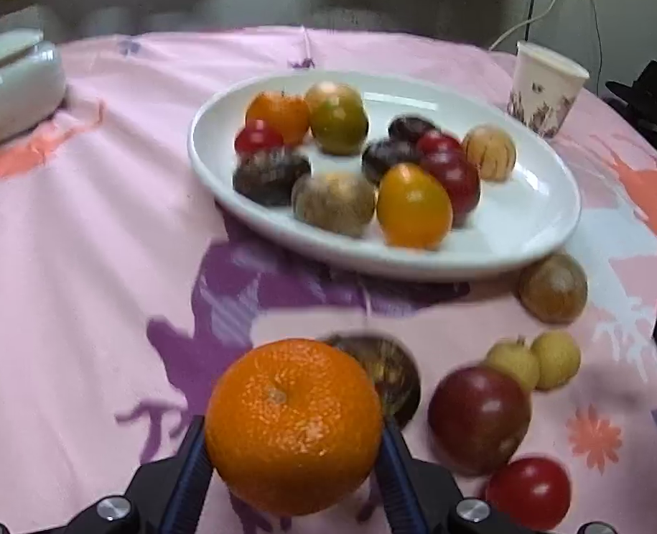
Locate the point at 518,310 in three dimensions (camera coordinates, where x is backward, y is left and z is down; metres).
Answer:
(-0.218, -0.101, 0.021)

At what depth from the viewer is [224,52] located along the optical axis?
44.7 cm

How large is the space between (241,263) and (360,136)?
13.2 centimetres

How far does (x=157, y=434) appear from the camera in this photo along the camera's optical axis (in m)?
0.15

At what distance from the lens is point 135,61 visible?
1.334 feet

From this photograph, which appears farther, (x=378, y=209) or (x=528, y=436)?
(x=378, y=209)

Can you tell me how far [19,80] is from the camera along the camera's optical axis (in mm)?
288

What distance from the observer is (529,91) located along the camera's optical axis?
0.34m

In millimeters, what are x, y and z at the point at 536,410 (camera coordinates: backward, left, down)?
(-174, -94, 61)

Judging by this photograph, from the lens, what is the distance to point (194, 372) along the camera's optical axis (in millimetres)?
170

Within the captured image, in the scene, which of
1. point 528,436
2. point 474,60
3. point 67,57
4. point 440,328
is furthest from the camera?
point 474,60

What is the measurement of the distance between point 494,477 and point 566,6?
126.3cm

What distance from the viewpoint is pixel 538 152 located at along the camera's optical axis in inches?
11.93

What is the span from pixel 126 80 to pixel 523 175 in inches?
14.59

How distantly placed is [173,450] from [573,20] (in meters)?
1.33

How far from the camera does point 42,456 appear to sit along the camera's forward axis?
13.1 centimetres

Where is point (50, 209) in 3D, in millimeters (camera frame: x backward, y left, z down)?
(-236, 172, -40)

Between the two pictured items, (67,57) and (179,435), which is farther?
(67,57)

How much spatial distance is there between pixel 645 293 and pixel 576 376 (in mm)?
107

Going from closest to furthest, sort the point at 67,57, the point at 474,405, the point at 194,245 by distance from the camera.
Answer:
the point at 474,405, the point at 194,245, the point at 67,57

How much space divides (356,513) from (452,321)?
103 mm

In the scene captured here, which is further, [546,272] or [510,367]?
[546,272]

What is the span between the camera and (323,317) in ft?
0.64
